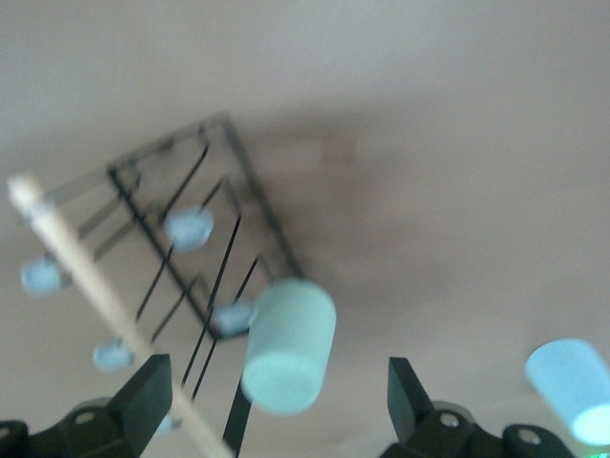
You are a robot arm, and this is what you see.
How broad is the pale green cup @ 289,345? roughly 64 mm
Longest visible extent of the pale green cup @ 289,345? roughly 108 mm
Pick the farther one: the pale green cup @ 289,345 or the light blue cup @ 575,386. the light blue cup
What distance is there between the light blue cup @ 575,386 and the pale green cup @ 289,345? roughly 311 mm
